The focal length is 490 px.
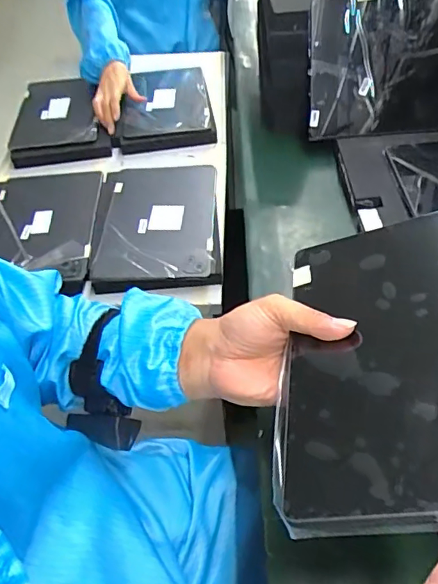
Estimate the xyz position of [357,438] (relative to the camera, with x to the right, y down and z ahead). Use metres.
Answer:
(0.082, 0.086, 0.286)

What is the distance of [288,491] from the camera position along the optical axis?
279mm

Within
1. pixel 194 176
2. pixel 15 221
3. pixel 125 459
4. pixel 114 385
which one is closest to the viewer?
pixel 114 385

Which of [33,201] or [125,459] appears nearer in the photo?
[125,459]

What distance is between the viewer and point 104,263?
677 millimetres

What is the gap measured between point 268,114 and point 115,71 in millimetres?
379

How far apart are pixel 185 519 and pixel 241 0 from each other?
1.035 meters

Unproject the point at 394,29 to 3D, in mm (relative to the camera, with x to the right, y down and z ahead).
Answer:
(216, -323, 597)

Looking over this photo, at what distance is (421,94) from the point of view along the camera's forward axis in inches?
47.50

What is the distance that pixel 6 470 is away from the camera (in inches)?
12.08

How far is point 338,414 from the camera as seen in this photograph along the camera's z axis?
30.3cm

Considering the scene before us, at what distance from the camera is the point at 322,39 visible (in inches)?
23.46

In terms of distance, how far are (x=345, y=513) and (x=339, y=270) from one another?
0.205 metres

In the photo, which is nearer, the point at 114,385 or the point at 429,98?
the point at 114,385

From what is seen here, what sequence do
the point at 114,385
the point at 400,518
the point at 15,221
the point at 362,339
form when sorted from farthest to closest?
the point at 15,221, the point at 114,385, the point at 362,339, the point at 400,518

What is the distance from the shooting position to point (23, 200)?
2.512 ft

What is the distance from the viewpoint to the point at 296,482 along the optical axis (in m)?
0.281

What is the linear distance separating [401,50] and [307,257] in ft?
1.208

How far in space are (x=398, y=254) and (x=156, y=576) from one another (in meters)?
0.332

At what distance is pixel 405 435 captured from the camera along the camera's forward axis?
10.85 inches

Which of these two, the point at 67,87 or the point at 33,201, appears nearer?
the point at 33,201

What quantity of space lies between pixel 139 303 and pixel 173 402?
91mm

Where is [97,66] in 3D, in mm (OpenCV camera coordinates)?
(-231, -427, 925)
